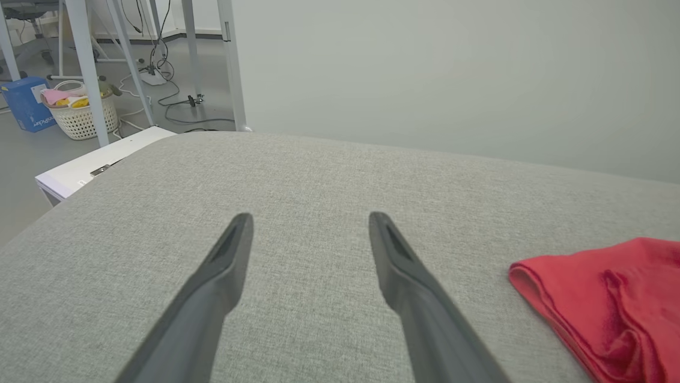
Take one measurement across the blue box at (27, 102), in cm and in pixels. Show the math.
True span ≈ 21.7 cm
Opposite edges: (21, 78), (36, 131)
Apparent span = √((36 − 21)² + (131 − 78)²) = 55 px
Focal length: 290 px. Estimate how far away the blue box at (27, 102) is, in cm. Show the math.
Distance from the camera = focal length × true span ÷ apparent span = 290 × 21.7 ÷ 55 = 114.4 cm
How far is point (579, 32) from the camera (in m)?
0.405
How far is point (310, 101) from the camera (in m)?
0.600
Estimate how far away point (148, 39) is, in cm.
241.5
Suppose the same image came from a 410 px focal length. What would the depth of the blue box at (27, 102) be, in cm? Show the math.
Distance from the camera = focal length × true span ÷ apparent span = 410 × 21.7 ÷ 55 = 161.8 cm
